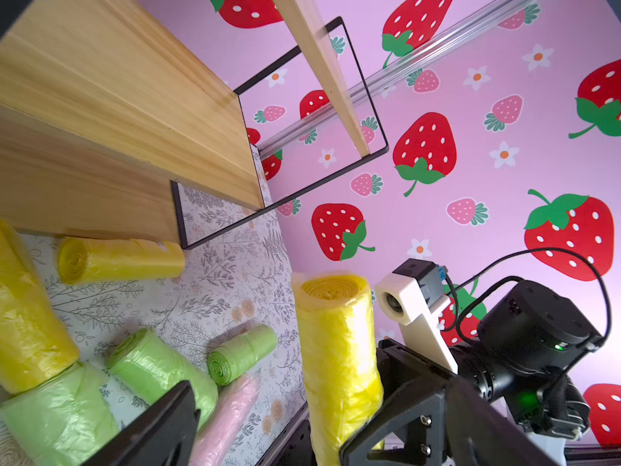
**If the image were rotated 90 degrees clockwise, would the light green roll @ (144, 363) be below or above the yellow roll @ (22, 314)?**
below

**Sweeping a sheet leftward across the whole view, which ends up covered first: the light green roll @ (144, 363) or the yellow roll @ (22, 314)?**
the light green roll

